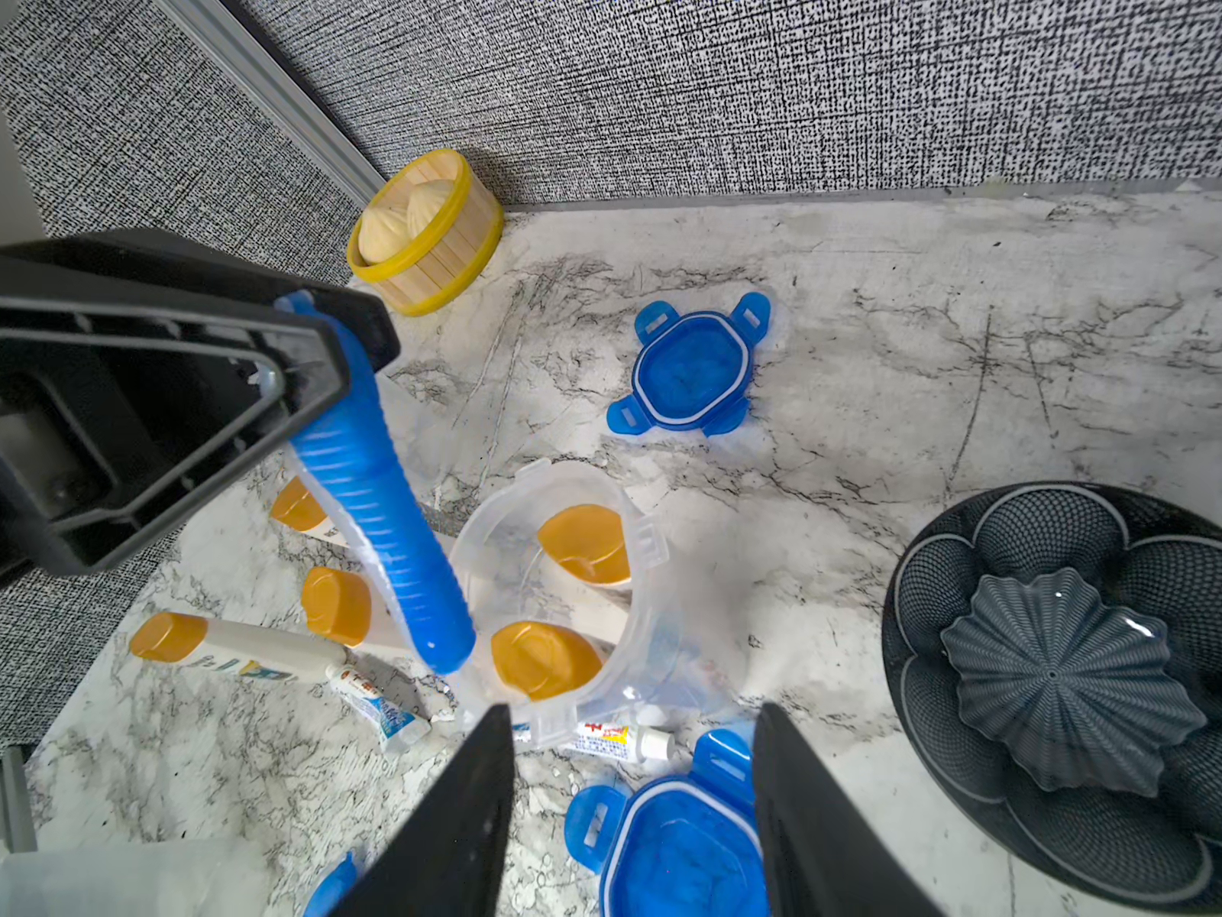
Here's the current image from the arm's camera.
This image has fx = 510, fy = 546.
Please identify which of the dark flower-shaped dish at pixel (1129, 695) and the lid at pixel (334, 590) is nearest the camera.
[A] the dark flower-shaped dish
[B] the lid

A

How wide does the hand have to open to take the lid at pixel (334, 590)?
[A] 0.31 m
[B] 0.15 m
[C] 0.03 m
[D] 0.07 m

C

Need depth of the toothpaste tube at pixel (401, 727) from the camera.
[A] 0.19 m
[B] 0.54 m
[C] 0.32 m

C

